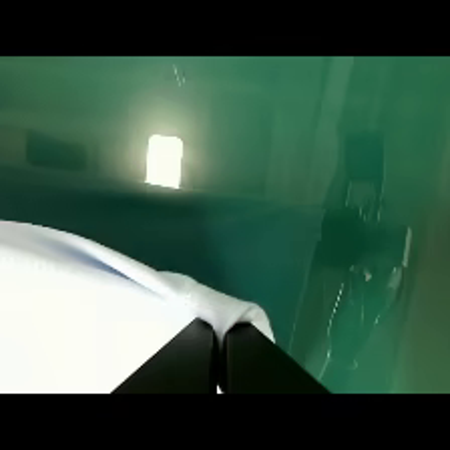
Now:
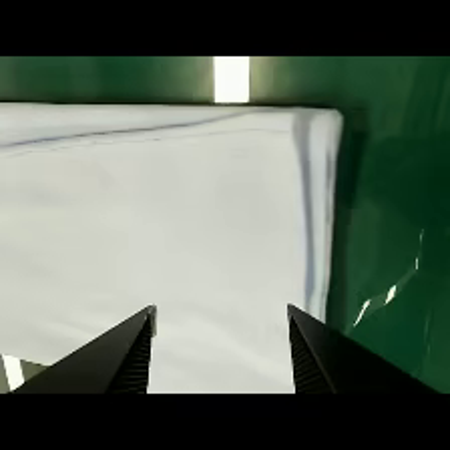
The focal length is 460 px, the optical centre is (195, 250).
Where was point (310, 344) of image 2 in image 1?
on the gripper
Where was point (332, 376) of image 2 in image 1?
on the gripper
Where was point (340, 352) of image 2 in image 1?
on the gripper
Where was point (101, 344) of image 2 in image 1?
on the gripper
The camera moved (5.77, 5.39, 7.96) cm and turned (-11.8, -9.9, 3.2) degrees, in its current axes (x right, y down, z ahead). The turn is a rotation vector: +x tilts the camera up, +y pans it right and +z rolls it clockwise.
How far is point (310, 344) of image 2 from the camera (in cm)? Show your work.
Same point in image 1: it moves with the camera, so can't triangulate
Depth ≈ 13.5 cm
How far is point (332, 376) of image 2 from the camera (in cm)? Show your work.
Same point in image 1: it moves with the camera, so can't triangulate
Depth ≈ 11.9 cm
